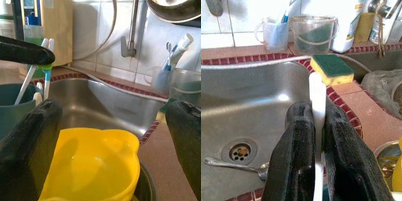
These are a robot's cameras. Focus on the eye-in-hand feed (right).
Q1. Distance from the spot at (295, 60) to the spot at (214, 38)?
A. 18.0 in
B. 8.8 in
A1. B

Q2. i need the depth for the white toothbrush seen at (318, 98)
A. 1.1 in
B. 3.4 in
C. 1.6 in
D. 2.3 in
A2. B

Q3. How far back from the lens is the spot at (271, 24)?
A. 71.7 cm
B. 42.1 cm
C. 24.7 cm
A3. B

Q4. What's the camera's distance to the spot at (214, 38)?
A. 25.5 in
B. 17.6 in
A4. B

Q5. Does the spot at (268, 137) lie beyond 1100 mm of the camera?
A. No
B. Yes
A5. A

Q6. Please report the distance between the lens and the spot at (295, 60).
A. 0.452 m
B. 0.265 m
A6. A

